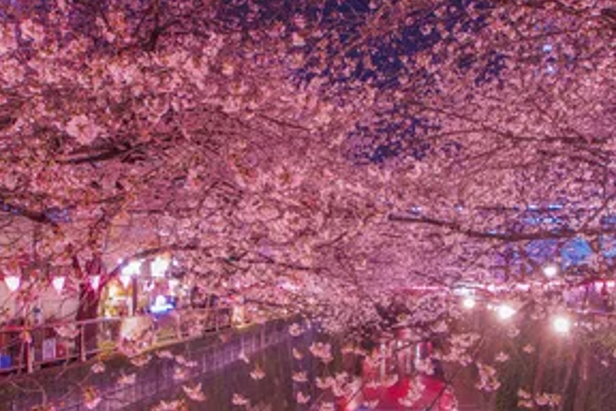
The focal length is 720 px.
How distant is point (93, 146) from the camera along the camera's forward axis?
814 cm

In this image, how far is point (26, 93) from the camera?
717 centimetres

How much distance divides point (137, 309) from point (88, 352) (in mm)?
12997

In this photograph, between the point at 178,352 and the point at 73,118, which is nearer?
the point at 73,118

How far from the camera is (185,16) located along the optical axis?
359 inches

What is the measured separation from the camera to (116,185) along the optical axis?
9393mm

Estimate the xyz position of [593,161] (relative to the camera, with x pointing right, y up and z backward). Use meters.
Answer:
(3.19, 0.49, -7.88)

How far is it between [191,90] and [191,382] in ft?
41.3

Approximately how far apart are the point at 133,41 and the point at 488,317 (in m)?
21.1

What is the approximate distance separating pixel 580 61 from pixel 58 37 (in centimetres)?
667

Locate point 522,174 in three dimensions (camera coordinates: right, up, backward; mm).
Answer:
(3541, 503, -11670)

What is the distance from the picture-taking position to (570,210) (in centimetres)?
984

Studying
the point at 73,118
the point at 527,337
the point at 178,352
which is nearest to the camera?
the point at 73,118

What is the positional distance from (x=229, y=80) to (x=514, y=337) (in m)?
20.1

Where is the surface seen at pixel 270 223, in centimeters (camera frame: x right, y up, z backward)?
(-41, -22, -813)

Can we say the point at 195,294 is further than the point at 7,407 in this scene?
Yes

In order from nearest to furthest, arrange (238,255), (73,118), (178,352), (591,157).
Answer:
(73,118) < (591,157) < (238,255) < (178,352)

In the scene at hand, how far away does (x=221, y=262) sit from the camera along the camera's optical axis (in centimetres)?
1189

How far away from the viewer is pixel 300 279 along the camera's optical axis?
1065 centimetres

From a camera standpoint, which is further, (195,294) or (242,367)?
(242,367)

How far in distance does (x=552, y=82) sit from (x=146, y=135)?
615cm

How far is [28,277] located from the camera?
8.02 m

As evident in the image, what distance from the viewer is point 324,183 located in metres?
7.91
